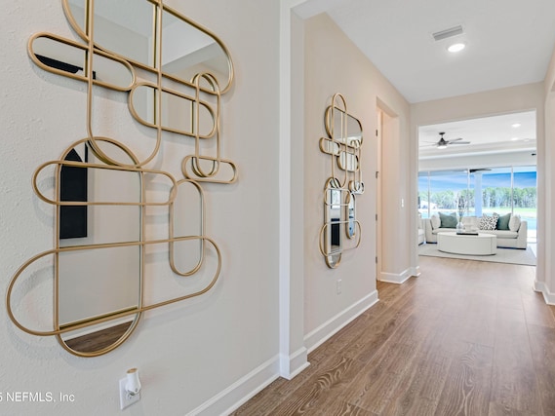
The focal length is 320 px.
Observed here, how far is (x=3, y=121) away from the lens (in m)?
0.91

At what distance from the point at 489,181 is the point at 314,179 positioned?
31.4ft

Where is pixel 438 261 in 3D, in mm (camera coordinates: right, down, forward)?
(3036, 1012, 5958)

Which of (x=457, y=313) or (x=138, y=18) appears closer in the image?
(x=138, y=18)

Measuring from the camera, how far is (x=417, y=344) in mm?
2434

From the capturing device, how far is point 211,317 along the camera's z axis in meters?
1.53

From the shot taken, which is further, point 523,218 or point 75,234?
point 523,218

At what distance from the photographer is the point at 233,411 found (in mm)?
1615

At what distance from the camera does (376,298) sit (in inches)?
138

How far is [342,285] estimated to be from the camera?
2.83 m

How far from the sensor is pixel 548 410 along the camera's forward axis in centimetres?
164

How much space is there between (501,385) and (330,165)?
1848 mm

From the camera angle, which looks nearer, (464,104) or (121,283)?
(121,283)

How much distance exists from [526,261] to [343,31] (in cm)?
574

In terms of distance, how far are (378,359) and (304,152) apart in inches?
60.8

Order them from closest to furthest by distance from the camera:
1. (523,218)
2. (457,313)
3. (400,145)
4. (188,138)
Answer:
(188,138)
(457,313)
(400,145)
(523,218)

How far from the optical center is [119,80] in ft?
3.84

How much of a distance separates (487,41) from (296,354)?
3292 mm

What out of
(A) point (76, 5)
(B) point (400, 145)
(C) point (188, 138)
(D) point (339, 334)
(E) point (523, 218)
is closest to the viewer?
(A) point (76, 5)

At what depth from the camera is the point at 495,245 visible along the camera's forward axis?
22.4 feet

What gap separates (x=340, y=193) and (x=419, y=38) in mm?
1662

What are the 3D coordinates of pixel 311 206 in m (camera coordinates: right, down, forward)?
(0.26, -0.01, 2.40)

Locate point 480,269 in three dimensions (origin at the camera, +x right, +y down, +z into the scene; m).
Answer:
(3.37, 1.02, 5.24)
